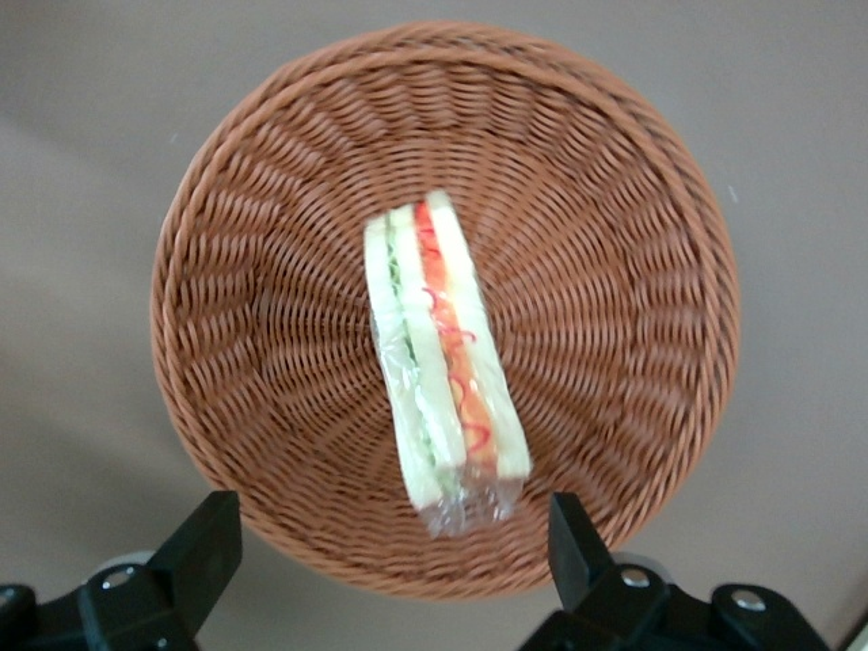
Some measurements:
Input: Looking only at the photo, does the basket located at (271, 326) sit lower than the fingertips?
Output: No.
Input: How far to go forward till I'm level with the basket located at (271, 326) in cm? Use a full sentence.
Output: Measured along the approach axis, the fingertips are short of the basket by 14.8 centimetres.
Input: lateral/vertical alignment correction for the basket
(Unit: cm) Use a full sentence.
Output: Before approaching the basket, the arm must first move 8.3 centimetres to the left and 3.2 centimetres up.
